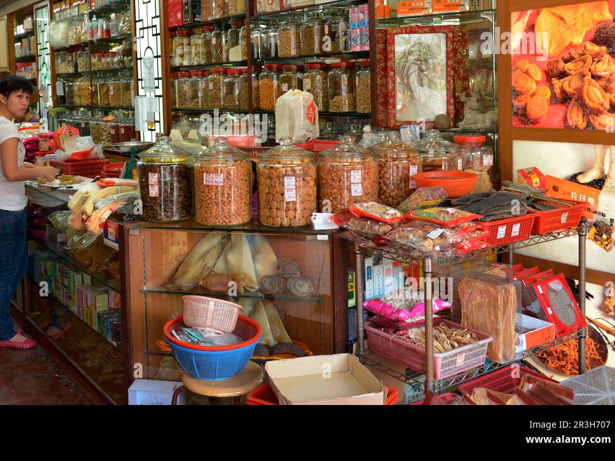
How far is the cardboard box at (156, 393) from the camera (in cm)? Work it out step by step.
Edges: (127, 394), (184, 395)
True size ≈ 21.7 cm
Size in the image = √((184 − 127)² + (395 − 394)²) = 57 px
Focal length ≈ 650 px
Distance = focal length × true size ÷ size in the image = 650 × 21.7 ÷ 57 = 247.5 cm
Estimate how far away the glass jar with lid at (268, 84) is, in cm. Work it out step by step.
Edges: (270, 64), (268, 110)
True size ≈ 34.9 cm
Size in the image = √((270 − 268)² + (110 − 64)²) = 46 px
Distance = focal length × true size ÷ size in the image = 650 × 34.9 ÷ 46 = 493.2 cm
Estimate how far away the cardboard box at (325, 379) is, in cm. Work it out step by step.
Edges: (267, 381), (380, 381)
True size ≈ 37.0 cm
Size in the image = 380 − 267 = 113 px
Distance = focal length × true size ÷ size in the image = 650 × 37.0 ÷ 113 = 212.8 cm
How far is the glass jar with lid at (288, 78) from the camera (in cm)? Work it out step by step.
Edges: (285, 64), (285, 92)
True size ≈ 20.4 cm
Size in the image = 92 − 64 = 28 px
Distance = focal length × true size ÷ size in the image = 650 × 20.4 ÷ 28 = 473.6 cm
